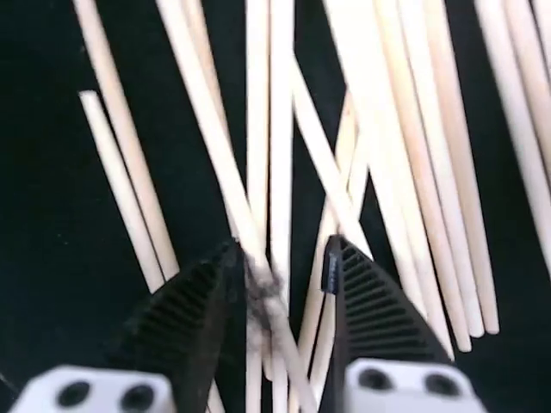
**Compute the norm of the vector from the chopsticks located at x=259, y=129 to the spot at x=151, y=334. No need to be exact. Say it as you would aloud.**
six centimetres

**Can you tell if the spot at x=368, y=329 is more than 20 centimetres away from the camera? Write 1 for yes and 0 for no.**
0

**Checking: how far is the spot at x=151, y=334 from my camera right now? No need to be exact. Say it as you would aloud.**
nine centimetres

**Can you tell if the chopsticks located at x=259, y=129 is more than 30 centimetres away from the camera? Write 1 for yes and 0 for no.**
0

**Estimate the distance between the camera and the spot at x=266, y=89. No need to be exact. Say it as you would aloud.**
eleven centimetres

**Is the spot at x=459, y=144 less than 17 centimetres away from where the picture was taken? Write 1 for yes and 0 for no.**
1

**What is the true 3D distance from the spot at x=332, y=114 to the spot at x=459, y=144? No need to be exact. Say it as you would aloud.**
four centimetres

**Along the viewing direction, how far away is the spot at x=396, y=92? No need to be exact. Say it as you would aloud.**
eleven centimetres

